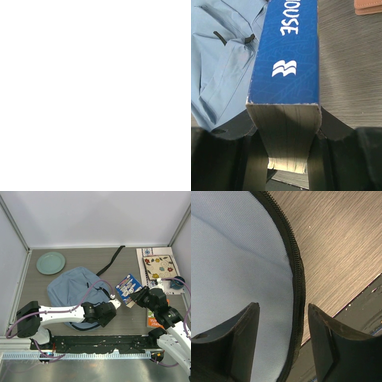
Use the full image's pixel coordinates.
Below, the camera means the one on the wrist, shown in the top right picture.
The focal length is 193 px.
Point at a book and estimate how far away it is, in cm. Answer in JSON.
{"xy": [291, 28], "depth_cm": 8.2}
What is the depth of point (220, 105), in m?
0.437
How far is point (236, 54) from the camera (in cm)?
37.7
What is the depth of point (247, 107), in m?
0.064
